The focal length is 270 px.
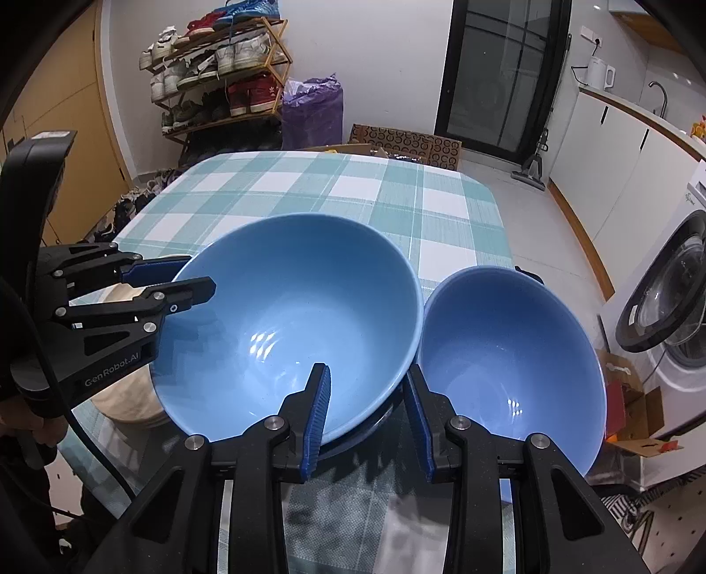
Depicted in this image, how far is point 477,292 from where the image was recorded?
0.642 ft

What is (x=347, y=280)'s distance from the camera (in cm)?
21.0

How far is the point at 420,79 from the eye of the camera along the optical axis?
0.816 meters

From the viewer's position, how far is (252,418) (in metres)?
0.161

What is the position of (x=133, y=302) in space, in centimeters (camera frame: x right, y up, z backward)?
(-12.2, 0.2, -10.4)

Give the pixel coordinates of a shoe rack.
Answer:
[225,80]

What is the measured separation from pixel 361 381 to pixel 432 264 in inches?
7.56

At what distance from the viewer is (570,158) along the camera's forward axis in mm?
1175

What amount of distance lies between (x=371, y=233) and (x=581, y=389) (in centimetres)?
21.2

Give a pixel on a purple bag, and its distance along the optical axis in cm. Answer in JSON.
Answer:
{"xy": [313, 111], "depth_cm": 76.6}

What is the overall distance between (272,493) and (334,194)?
426 mm

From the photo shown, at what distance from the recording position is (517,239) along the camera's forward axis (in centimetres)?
110.9

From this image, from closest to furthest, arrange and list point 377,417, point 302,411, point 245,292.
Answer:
point 302,411
point 377,417
point 245,292

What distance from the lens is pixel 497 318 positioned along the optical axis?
0.696 feet

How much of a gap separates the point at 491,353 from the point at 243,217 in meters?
0.377

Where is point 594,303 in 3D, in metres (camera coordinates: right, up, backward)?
(1.032, 0.009, -0.899)

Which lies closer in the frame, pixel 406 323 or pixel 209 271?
pixel 406 323

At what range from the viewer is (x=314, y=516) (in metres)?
0.158

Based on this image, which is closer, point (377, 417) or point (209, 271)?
point (377, 417)
